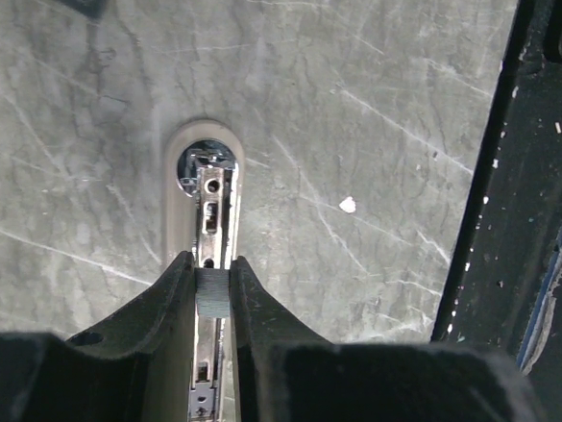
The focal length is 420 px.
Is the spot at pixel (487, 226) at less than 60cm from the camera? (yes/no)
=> yes
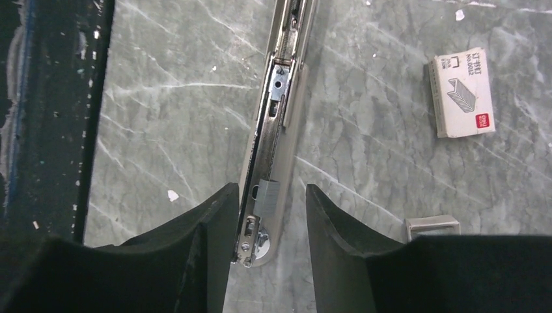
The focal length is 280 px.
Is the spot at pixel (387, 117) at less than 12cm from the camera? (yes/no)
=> no
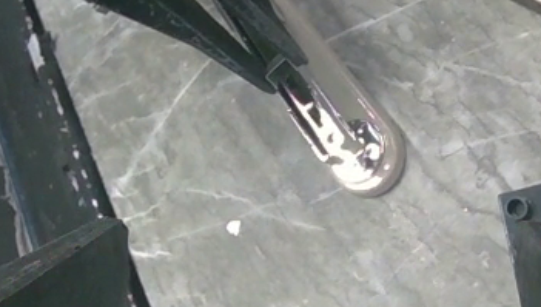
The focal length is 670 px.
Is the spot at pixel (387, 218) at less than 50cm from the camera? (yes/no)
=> yes
